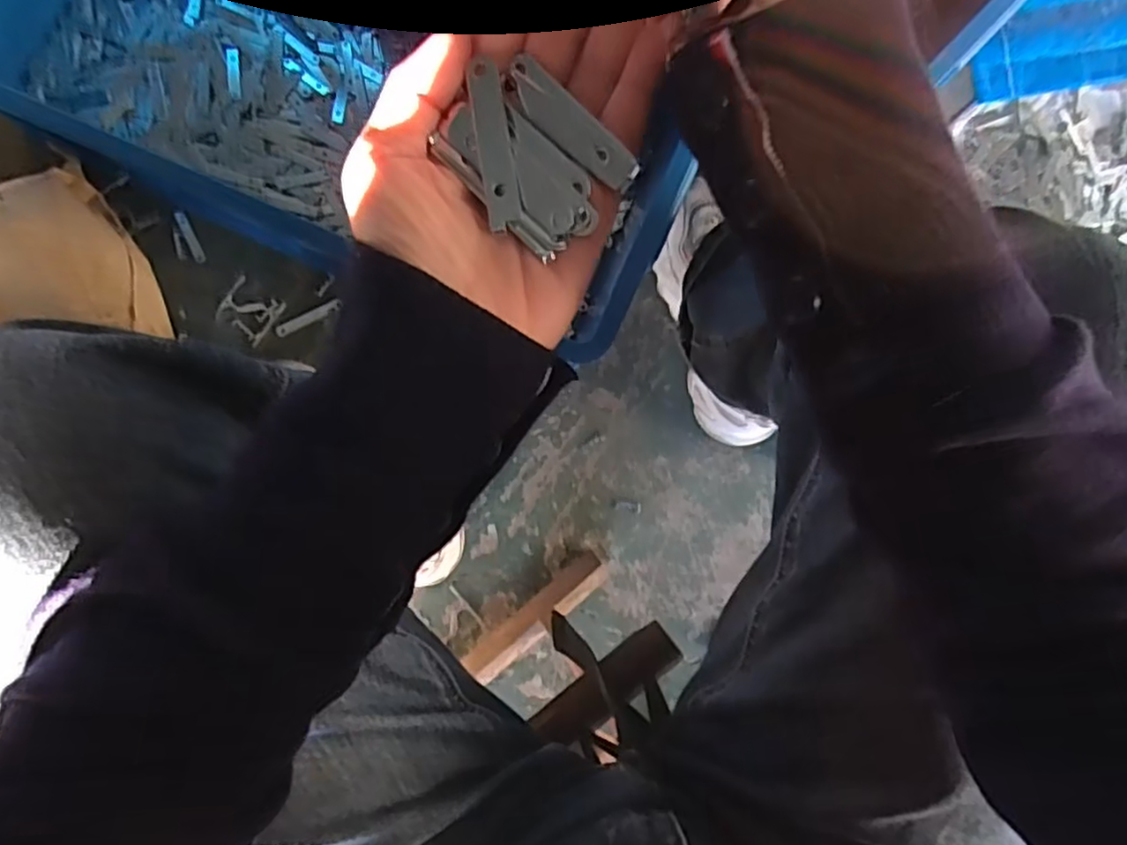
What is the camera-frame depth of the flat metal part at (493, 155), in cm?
21.0
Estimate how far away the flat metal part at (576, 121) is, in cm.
21.2
